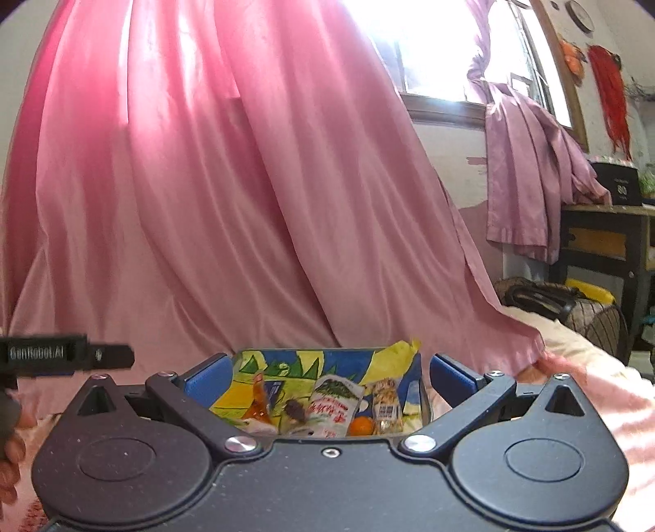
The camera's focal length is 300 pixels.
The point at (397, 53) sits 677 mm from the camera.
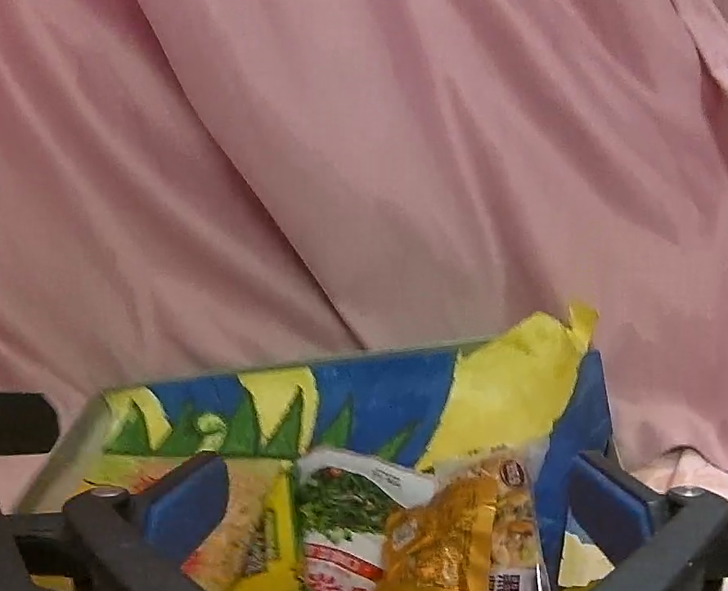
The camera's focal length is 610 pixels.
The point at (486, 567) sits 223 mm from the camera.
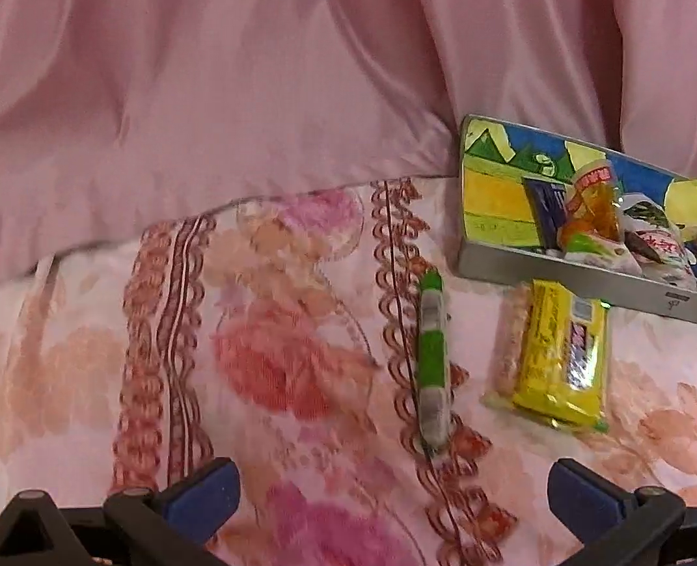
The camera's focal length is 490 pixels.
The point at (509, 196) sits 454 mm from the camera.
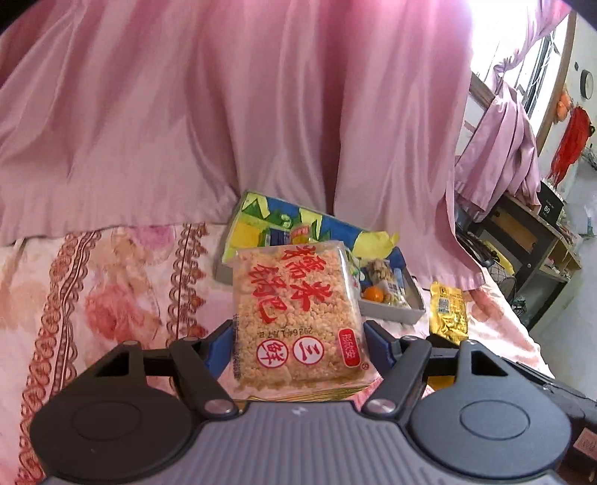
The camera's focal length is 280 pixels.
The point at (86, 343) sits 217 mm from the camera.
